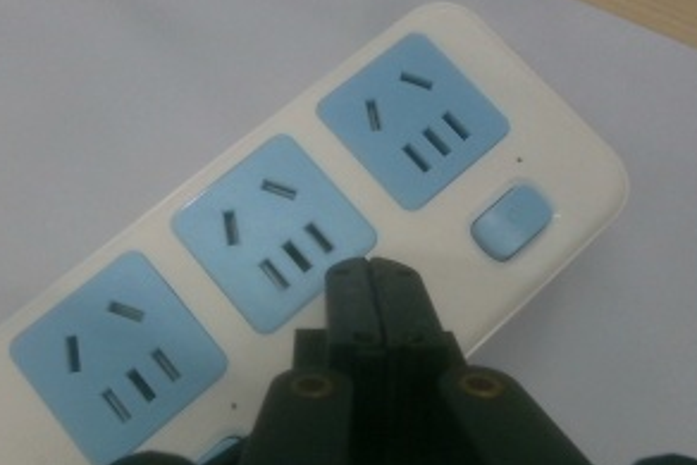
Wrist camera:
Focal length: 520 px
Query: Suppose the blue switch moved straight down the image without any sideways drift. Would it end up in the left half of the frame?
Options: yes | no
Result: no
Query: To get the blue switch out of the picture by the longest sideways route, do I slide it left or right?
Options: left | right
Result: left
